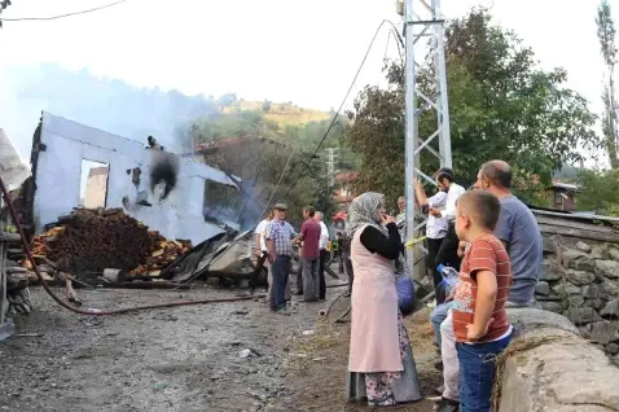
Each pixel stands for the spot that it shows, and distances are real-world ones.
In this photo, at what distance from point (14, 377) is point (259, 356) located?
99.1 inches

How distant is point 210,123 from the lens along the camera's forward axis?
170 ft

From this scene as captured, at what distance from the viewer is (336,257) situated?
26.4 m

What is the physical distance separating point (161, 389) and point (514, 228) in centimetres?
330

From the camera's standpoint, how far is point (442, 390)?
15.2ft

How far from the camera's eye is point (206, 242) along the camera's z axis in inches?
561

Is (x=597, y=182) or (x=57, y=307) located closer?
(x=57, y=307)

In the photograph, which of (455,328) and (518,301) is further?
(518,301)

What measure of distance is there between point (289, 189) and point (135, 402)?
27422mm

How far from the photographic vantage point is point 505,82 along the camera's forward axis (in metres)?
18.3

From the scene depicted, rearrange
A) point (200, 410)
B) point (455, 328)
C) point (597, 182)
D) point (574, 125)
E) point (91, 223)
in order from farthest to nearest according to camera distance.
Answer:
1. point (597, 182)
2. point (574, 125)
3. point (91, 223)
4. point (200, 410)
5. point (455, 328)

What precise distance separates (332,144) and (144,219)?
32964 millimetres

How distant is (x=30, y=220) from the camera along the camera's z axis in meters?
14.3

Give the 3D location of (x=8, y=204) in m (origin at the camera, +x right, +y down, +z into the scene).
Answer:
(-3.58, -0.02, 6.70)

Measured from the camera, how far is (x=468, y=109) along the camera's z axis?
586 inches

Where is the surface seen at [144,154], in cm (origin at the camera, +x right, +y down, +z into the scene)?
(-530, -164, 1823)

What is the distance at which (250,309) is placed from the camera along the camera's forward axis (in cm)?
988

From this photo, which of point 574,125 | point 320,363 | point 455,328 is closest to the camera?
point 455,328

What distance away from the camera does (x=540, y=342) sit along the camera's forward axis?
2765mm

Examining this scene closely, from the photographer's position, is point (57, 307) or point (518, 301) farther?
point (57, 307)

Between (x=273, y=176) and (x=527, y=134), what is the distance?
1798cm

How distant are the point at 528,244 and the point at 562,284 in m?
3.35

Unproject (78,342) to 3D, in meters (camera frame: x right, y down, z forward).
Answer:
(-2.69, 1.59, 6.56)
